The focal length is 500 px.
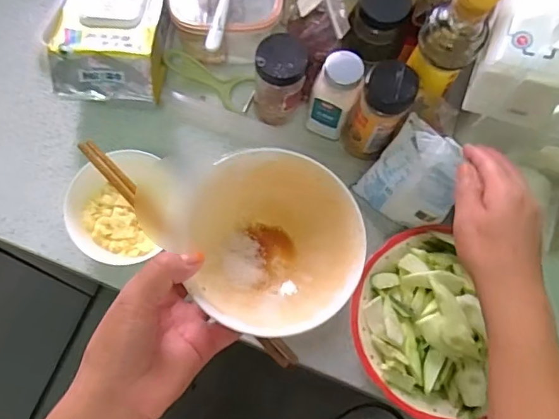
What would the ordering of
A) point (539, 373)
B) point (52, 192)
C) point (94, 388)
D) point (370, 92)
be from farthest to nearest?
point (52, 192), point (370, 92), point (539, 373), point (94, 388)

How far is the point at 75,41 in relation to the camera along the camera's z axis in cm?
54.7

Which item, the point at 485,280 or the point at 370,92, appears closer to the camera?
the point at 485,280

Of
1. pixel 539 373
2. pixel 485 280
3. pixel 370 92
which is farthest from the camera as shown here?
pixel 370 92

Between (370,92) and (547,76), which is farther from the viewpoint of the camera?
(370,92)

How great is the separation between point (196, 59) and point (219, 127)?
94mm

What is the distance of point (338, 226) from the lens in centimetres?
35.6

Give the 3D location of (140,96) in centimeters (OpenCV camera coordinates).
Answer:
(-15.9, -12.8, 56.8)

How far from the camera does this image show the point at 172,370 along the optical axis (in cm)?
31.1

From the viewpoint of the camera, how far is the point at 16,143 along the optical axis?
61.4 cm

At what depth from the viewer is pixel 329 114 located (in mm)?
590

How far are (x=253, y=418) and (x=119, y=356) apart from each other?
1.826 m

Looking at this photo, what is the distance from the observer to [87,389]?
0.283 meters

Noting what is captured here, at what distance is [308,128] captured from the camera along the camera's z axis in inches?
25.42

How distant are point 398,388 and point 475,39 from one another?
353 mm

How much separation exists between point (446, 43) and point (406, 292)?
0.255m

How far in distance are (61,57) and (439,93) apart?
412 mm

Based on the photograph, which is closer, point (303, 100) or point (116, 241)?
point (116, 241)

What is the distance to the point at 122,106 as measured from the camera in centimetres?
63.7

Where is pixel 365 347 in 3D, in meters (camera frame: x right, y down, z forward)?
(0.090, 0.146, 0.531)

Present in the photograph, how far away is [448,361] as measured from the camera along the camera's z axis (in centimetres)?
51.4

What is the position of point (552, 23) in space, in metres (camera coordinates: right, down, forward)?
(0.217, -0.148, 0.414)

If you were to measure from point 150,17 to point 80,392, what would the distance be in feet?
1.432
